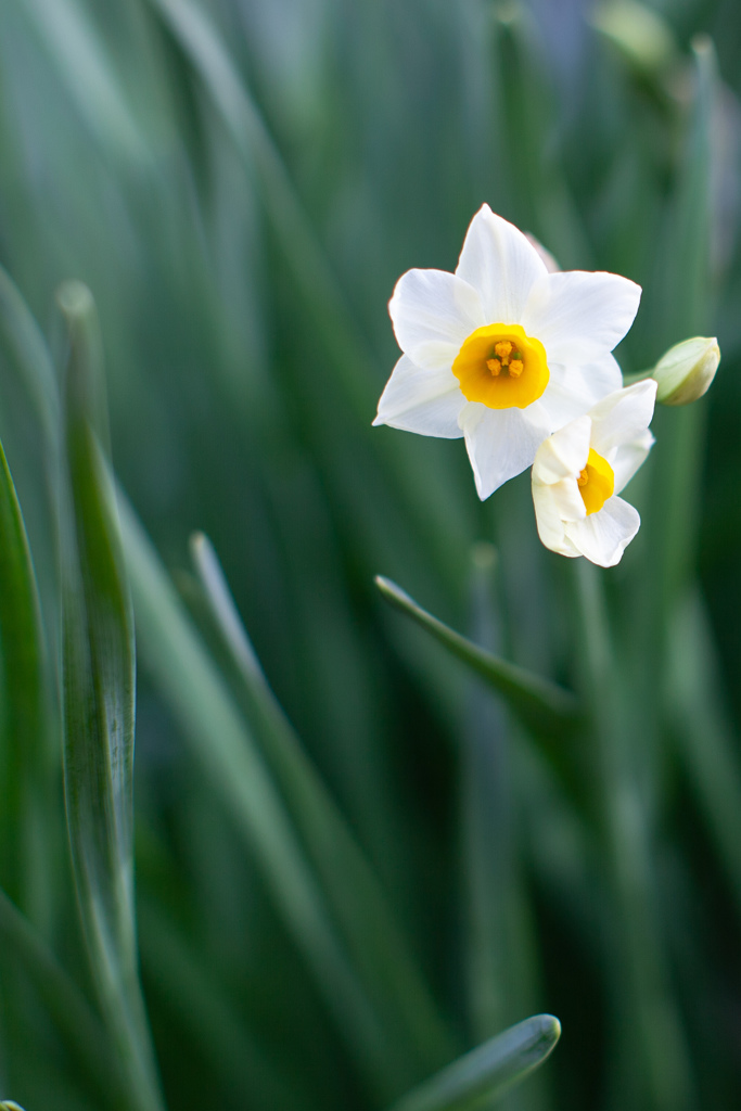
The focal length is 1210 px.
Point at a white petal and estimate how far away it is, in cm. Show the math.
Position in the image: (580, 314)
Edges: (523, 327), (639, 299)
Size in pixels = sqrt((639 - 523)^2 + (327 - 299)^2) = 119 px
Real size ≈ 1.4 cm
Depth = focal length * real size / size in pixels = 1210 * 1.4 / 119 = 14.2 cm
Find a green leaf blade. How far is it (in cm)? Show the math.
Position in the image: (496, 672)
Edges: (375, 583), (571, 727)
Size in pixels = sqrt((571 - 375)^2 + (727 - 583)^2) = 243 px
Real size ≈ 3.7 cm
Depth = focal length * real size / size in pixels = 1210 * 3.7 / 243 = 18.4 cm
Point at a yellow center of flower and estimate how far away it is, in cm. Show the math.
Position in the image: (501, 367)
Edges: (456, 357), (548, 378)
Size in pixels = sqrt((548 - 456)^2 + (378 - 357)^2) = 94 px
Real size ≈ 1.2 cm
Depth = focal length * real size / size in pixels = 1210 * 1.2 / 94 = 15.4 cm
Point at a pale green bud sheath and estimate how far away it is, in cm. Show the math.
Position in the image: (687, 370)
Edges: (660, 401), (714, 337)
Size in pixels = sqrt((714 - 660)^2 + (401 - 337)^2) = 84 px
Real size ≈ 1.1 cm
Depth = focal length * real size / size in pixels = 1210 * 1.1 / 84 = 15.8 cm
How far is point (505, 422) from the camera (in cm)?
14.7
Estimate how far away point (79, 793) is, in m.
0.155
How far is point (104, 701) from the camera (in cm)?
15.2
